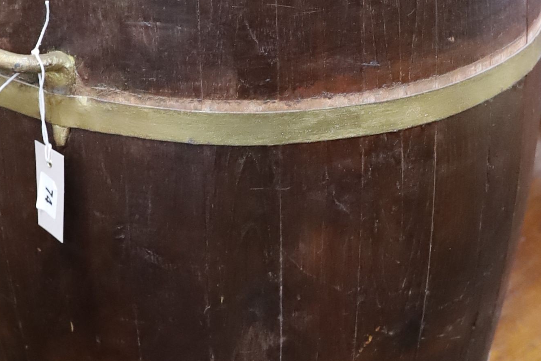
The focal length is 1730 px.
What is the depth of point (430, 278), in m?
1.278
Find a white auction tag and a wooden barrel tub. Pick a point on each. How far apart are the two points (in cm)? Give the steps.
White auction tag: at (49, 190), depth ≈ 122.1 cm
Wooden barrel tub: at (233, 140), depth ≈ 117.4 cm
Gap across the image ≈ 13.4 cm
Depth gap = 122.1 - 117.4 = 4.7 cm
Straight-line distance = sqrt(gap across the image^2 + depth gap^2) = sqrt(13.4^2 + 4.7^2) = 14.2 cm
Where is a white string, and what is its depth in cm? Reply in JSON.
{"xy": [39, 81], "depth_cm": 118.6}
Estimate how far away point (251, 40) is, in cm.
115.4
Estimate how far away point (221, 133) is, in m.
1.171
